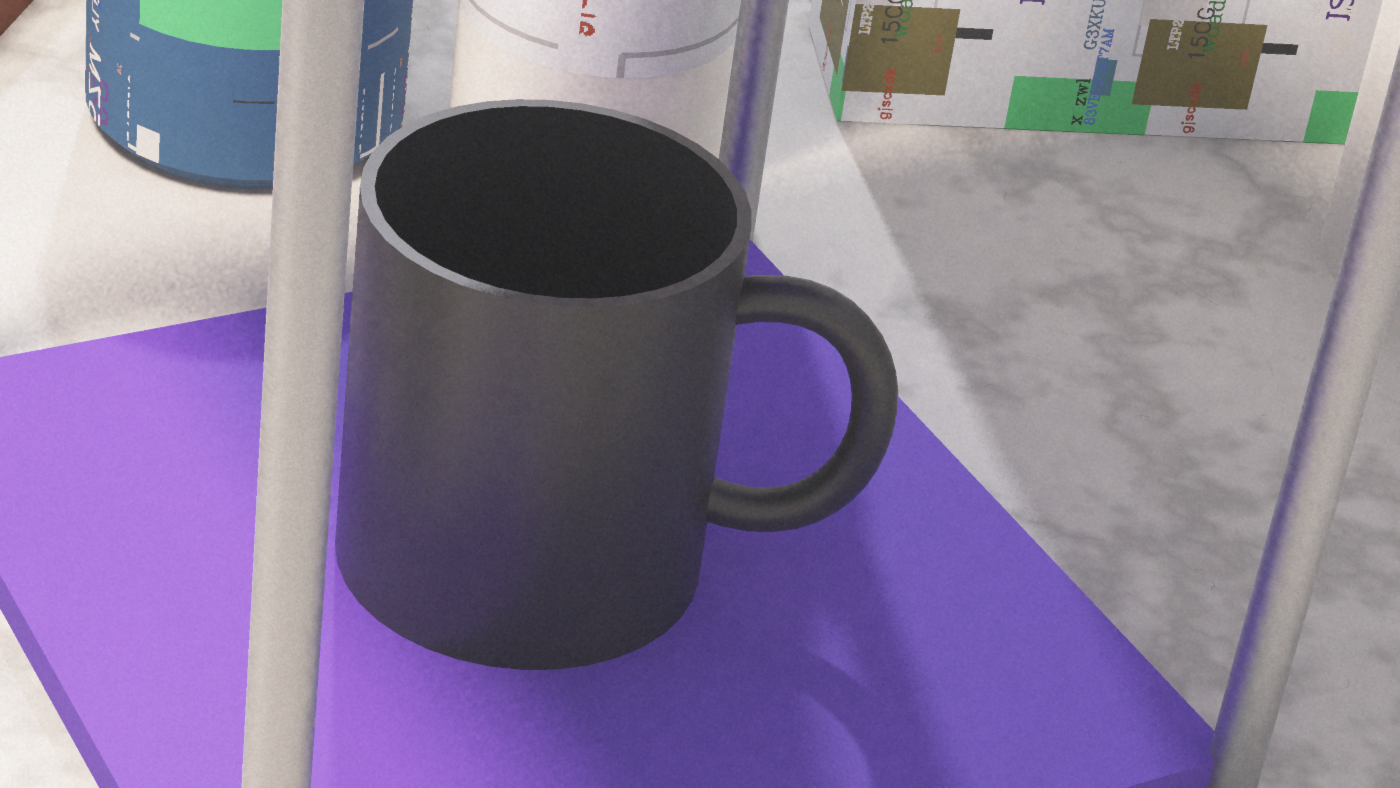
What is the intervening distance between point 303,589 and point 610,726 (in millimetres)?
162

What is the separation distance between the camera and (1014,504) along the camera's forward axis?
2.591ft

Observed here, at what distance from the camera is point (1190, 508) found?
79.7 centimetres

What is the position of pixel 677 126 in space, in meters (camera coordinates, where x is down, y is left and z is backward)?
(-0.071, 0.006, -0.873)

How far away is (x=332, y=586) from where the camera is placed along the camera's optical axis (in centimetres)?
71.8

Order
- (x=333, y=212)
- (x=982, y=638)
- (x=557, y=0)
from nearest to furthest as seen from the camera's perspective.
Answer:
1. (x=333, y=212)
2. (x=982, y=638)
3. (x=557, y=0)

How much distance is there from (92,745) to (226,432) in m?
0.111

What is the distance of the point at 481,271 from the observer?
73.4 cm

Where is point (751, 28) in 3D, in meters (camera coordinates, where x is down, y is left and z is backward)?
(-0.091, -0.013, -0.825)

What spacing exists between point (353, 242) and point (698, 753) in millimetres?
219

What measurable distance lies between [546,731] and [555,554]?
37mm

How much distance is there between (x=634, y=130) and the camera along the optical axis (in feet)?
2.340

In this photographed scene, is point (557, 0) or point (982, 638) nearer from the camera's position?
point (982, 638)

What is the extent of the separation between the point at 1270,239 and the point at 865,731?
0.875 feet

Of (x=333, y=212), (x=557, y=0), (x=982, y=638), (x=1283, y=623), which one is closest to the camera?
(x=333, y=212)

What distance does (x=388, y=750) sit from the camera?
67.6 cm

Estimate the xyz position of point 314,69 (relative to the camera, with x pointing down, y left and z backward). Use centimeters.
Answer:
(-4.8, 5.7, -48.4)

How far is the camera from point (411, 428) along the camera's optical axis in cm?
67.7

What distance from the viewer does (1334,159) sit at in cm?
94.8

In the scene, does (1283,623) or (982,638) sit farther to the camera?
(982,638)

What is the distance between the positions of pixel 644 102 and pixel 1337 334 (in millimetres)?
269

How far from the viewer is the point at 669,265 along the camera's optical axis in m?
0.724

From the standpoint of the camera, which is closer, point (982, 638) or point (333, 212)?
point (333, 212)
